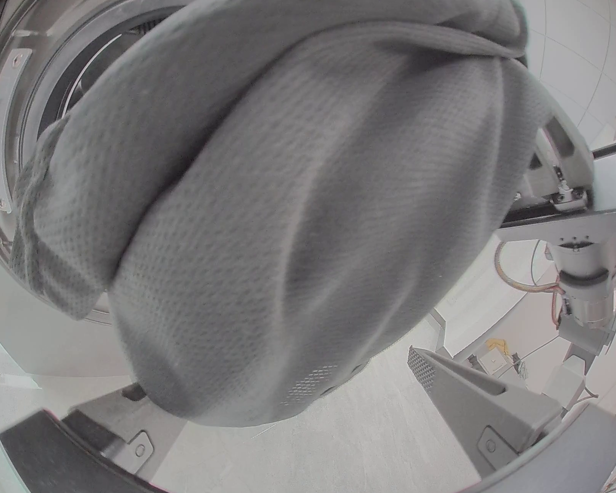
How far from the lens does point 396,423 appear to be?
58.9 cm

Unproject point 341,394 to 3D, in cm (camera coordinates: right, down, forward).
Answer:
(11.9, 53.0, 59.9)

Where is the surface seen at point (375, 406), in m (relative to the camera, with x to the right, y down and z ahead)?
(0.266, 0.633, 0.626)

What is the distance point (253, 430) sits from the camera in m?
0.36

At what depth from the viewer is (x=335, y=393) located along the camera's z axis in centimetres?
59.1

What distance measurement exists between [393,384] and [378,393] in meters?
0.15

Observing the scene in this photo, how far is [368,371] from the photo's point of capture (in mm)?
775

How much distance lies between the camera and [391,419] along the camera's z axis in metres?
0.60

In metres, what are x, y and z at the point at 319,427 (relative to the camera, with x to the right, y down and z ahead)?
(0.033, 0.533, 0.454)

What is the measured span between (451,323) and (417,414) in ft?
4.96

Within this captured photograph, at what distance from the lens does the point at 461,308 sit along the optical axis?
1.90 metres

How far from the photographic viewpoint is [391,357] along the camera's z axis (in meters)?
0.97

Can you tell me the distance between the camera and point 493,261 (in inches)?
66.42

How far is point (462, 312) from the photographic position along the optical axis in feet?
5.78
